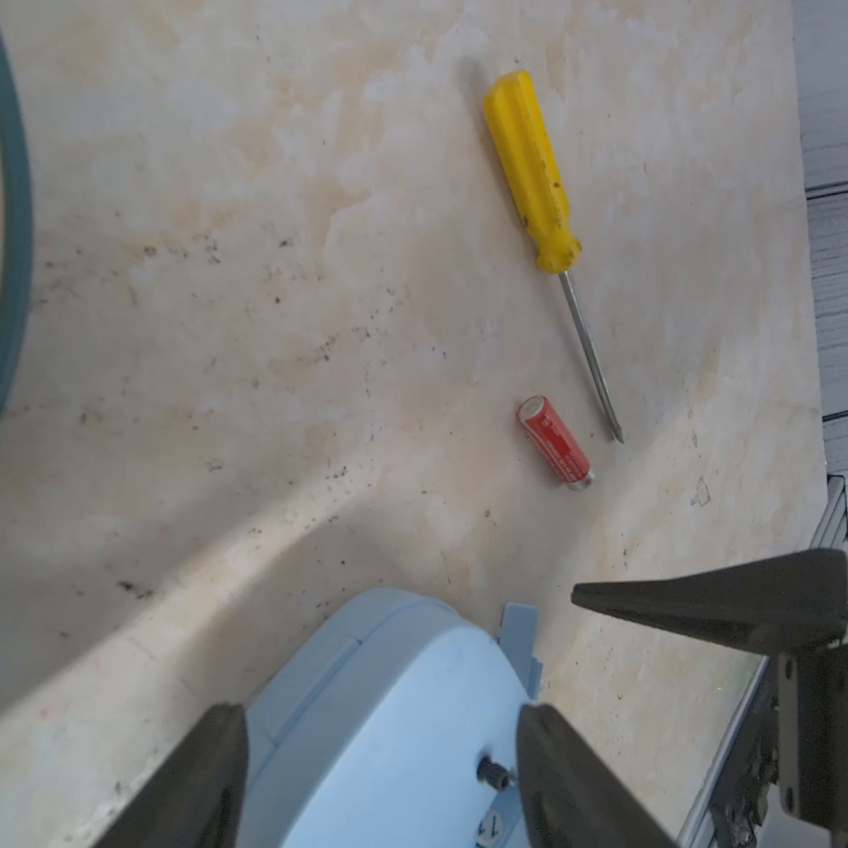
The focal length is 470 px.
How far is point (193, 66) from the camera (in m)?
0.115
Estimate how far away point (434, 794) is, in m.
0.121
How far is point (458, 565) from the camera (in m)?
0.177
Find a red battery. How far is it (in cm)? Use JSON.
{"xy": [538, 416], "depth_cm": 18.4}
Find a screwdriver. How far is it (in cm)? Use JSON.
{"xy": [514, 116], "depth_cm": 16.6}
